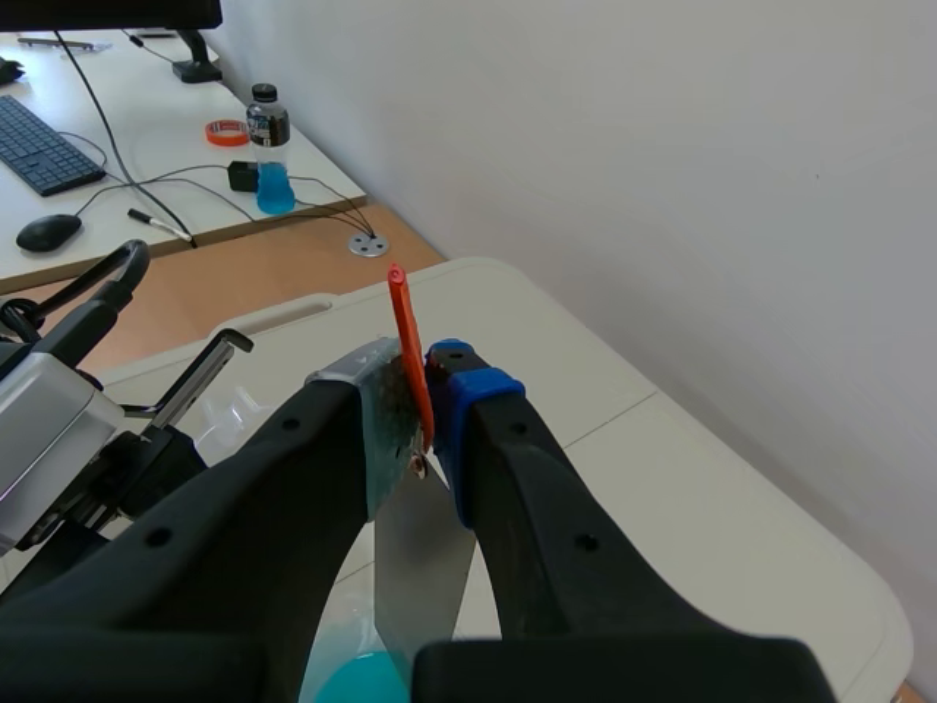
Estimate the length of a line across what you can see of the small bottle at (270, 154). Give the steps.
Real size ≈ 22.9 cm
Edge pixels: (265, 83), (275, 215)
Size in the image = √((275 − 265)² + (215 − 83)²) = 132 px
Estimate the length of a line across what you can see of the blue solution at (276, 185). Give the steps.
Real size ≈ 9.2 cm
Edge pixels: (276, 163), (276, 214)
Size in the image = 214 − 163 = 51 px
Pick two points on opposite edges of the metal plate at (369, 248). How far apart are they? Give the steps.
Real size ≈ 7.1 cm
Edge pixels: (349, 243), (388, 247)
Size in the image = √((388 − 349)² + (247 − 243)²) = 39 px
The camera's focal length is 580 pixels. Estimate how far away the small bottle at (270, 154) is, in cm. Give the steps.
Depth = focal length × real size ÷ size in the image = 580 × 22.9 ÷ 132 = 100.6 cm
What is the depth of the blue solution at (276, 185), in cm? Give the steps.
Depth = focal length × real size ÷ size in the image = 580 × 9.2 ÷ 51 = 104.6 cm
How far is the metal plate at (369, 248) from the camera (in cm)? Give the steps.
Depth = focal length × real size ÷ size in the image = 580 × 7.1 ÷ 39 = 105.6 cm
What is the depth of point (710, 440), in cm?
53.6
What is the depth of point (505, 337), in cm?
60.0
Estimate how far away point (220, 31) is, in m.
1.488
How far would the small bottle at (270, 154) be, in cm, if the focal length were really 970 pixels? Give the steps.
Depth = focal length × real size ÷ size in the image = 970 × 22.9 ÷ 132 = 168.3 cm
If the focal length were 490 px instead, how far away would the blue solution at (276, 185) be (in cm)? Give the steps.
Depth = focal length × real size ÷ size in the image = 490 × 9.2 ÷ 51 = 88.4 cm
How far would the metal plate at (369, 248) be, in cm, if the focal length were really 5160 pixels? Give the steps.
Depth = focal length × real size ÷ size in the image = 5160 × 7.1 ÷ 39 = 939.4 cm
